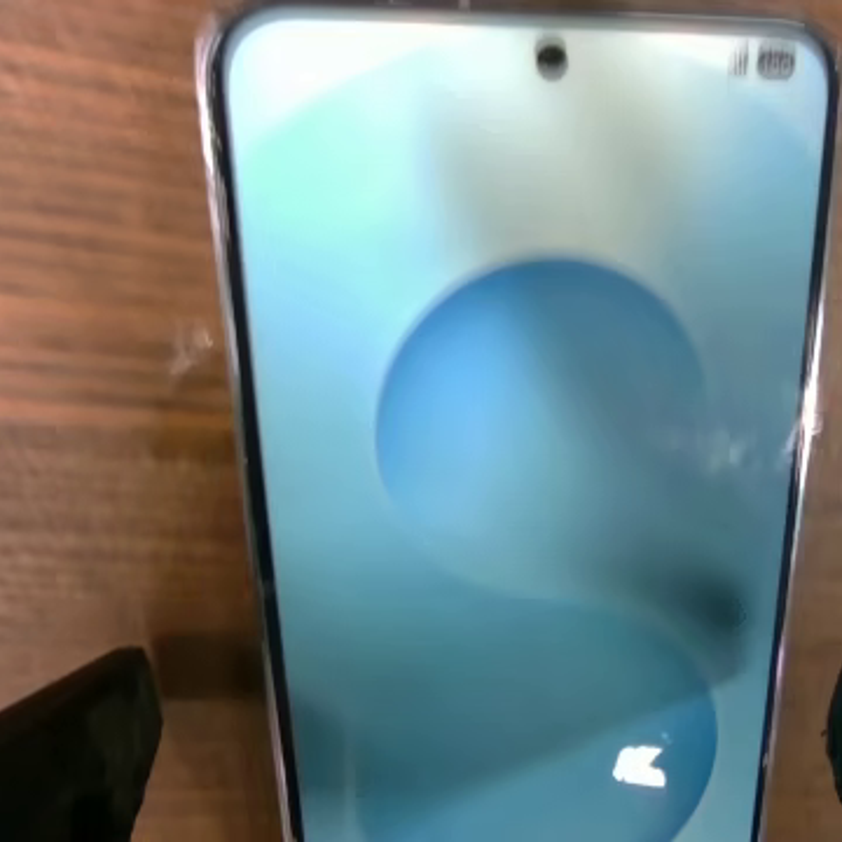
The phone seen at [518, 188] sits 61 mm from the gripper's fingertips.
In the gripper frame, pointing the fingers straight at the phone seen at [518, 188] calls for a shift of 2 mm right and 59 mm up.
